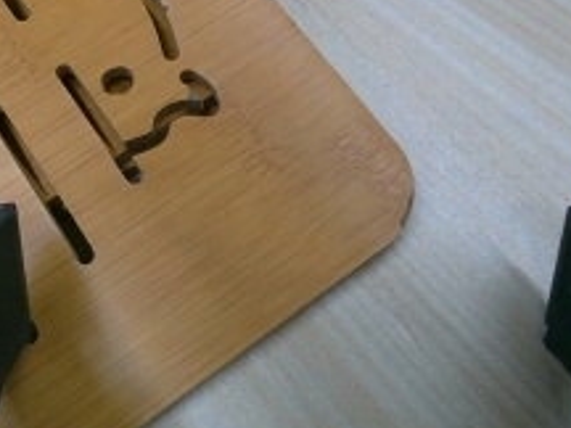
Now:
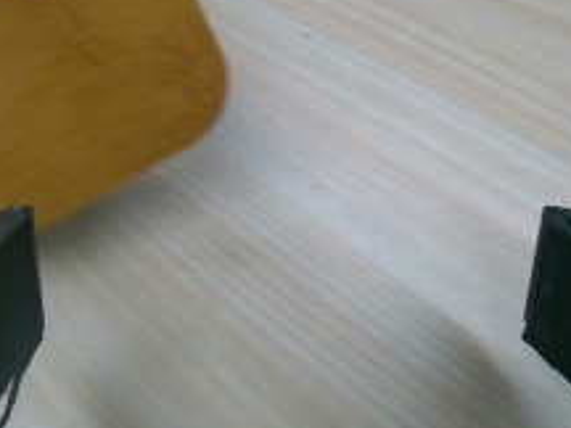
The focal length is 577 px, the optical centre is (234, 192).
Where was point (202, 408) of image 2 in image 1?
out of view
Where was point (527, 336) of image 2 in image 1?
on the gripper
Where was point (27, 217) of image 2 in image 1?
on the gripper
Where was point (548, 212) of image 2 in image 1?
on the gripper
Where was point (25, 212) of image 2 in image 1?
on the gripper
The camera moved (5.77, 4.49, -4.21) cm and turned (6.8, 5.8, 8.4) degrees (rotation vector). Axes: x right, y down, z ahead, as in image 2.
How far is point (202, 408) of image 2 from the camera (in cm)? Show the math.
Match in image 1: out of view, so can't triangulate
Estimated depth ≈ 10.7 cm
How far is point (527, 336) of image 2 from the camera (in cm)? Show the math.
Match in image 1: it moves with the camera, so can't triangulate
Estimated depth ≈ 10.3 cm
